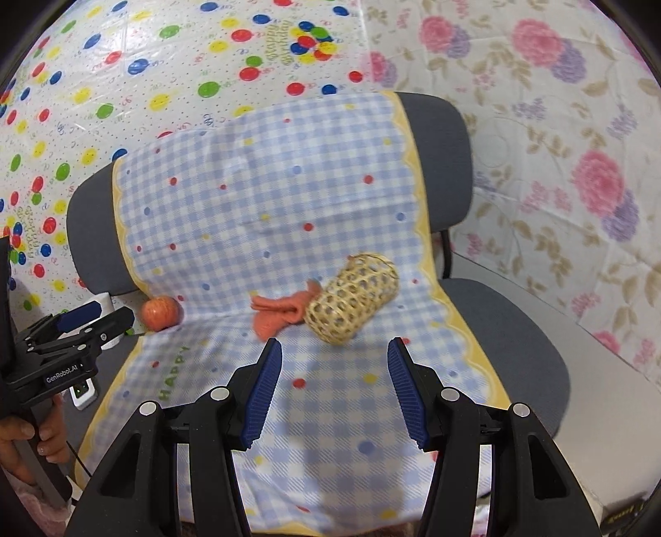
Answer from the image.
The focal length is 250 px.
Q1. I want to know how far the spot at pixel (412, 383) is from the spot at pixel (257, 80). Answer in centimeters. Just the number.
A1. 68.6

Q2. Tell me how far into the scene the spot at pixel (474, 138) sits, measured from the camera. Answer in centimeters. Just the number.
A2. 42.6

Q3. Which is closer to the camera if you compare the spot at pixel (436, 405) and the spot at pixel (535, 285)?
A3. spot at pixel (436, 405)

